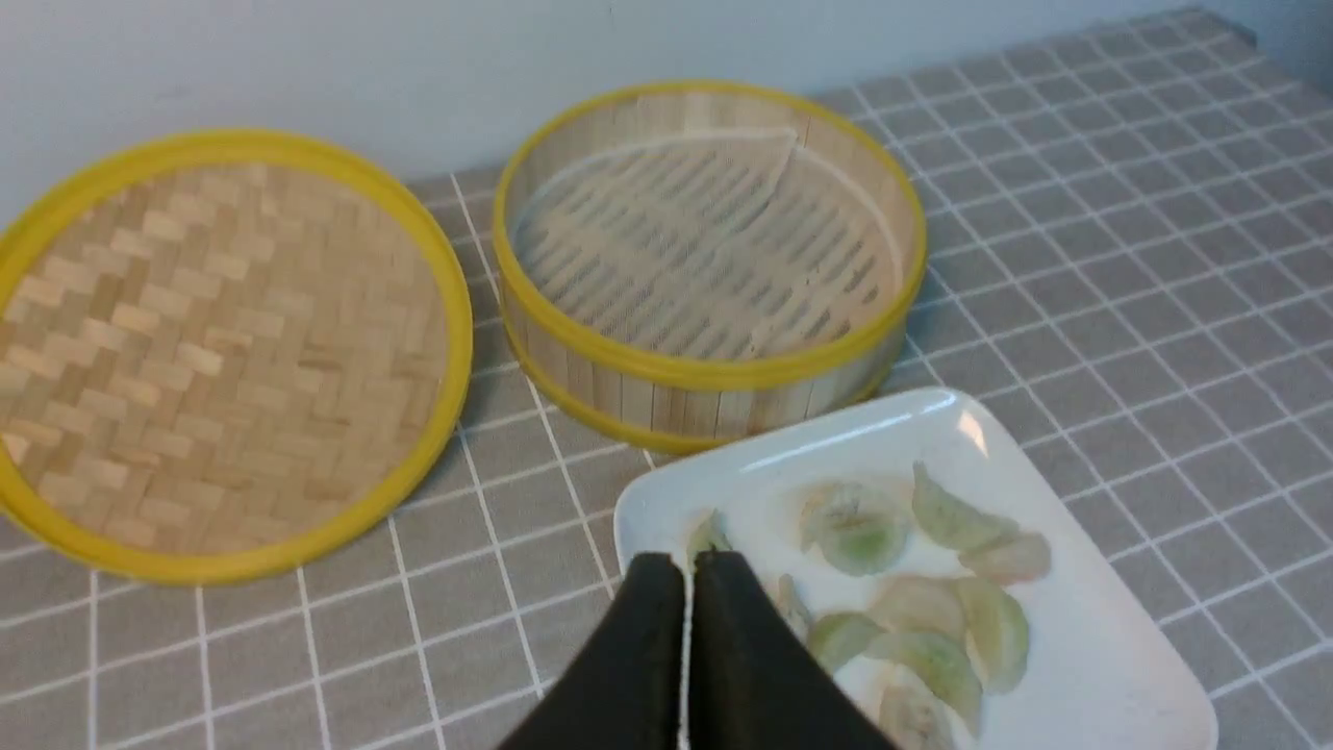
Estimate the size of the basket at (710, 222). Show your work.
Actual span ≈ 24.9 cm
Edges: (500, 288), (924, 238)
Span in pixels = √((924 − 500)² + (288 − 238)²) = 427 px
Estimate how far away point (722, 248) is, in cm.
60.0
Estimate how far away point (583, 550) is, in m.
0.49
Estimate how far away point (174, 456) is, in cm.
49.7
